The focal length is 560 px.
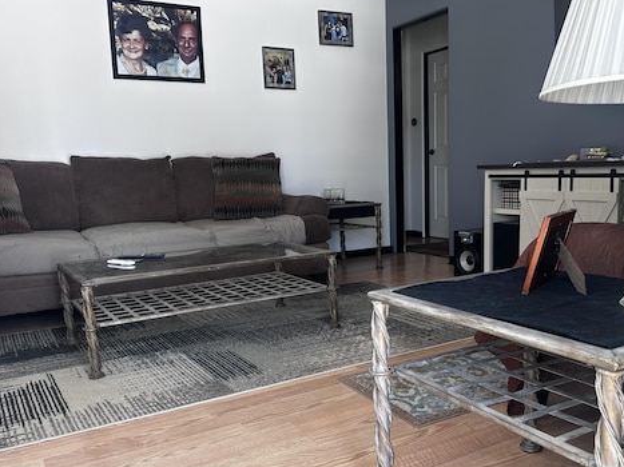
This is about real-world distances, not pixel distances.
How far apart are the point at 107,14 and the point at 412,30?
325cm

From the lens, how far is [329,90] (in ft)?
16.5

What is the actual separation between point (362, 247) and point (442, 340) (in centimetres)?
266

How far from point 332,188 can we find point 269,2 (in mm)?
1624

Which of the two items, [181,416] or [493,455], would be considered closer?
[493,455]

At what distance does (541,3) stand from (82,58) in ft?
10.5

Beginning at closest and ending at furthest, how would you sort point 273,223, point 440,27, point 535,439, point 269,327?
point 535,439
point 269,327
point 273,223
point 440,27

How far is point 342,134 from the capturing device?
16.8 feet

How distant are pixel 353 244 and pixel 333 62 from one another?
1650mm

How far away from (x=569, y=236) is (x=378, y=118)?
3.79 meters

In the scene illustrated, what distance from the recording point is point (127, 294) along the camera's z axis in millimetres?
2967

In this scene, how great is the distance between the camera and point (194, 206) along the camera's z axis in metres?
4.22

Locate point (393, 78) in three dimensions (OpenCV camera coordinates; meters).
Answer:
(0.77, -1.46, 5.25)

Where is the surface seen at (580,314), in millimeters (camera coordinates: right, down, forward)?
(493, 148, 994)

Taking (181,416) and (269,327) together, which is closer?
(181,416)

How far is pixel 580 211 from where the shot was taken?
3099 mm

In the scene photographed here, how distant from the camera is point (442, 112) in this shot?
598cm

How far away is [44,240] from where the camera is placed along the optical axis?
3195 mm

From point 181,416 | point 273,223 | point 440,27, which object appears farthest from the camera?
point 440,27

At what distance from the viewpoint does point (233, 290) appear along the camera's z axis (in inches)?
116

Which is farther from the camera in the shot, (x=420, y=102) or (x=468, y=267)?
(x=420, y=102)

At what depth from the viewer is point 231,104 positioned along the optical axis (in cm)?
464

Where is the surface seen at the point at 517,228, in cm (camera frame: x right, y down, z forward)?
(135, -3, 360)
